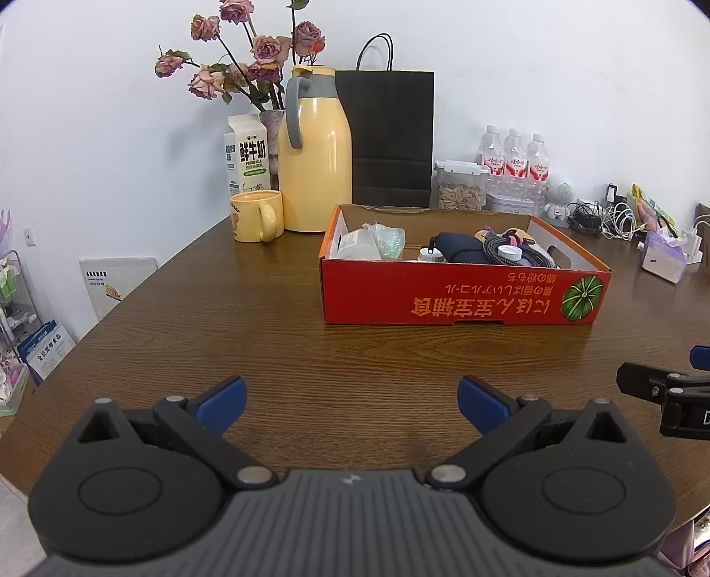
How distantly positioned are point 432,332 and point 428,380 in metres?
0.070

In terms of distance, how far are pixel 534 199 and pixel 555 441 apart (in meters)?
0.802

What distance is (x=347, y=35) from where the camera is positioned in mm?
614

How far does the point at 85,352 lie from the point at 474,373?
40.5cm

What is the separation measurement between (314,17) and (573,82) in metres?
0.689

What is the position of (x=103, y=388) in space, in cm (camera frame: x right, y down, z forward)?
(-23.3, 8.5, 23.6)

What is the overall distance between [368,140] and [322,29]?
338 mm

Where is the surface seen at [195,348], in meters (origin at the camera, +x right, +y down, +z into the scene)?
(-0.155, 0.050, 0.299)

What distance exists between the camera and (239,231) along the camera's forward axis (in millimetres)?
555

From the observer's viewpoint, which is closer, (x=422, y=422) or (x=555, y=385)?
(x=422, y=422)

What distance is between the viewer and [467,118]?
0.694 metres

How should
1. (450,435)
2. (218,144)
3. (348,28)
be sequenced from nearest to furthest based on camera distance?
1. (450,435)
2. (348,28)
3. (218,144)

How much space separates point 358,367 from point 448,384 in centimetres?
7.7

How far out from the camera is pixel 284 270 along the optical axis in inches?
18.02

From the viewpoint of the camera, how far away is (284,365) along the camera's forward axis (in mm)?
281

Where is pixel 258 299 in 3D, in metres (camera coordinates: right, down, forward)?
(-0.112, 0.003, 0.385)

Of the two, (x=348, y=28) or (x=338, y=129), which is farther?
(x=348, y=28)

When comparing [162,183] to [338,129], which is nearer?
[338,129]

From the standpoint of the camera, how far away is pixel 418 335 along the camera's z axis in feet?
1.046

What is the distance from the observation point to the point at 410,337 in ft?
1.034

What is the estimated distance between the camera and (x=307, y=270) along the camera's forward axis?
17.85 inches

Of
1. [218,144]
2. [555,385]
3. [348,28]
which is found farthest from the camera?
[218,144]

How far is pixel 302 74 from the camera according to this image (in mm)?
483
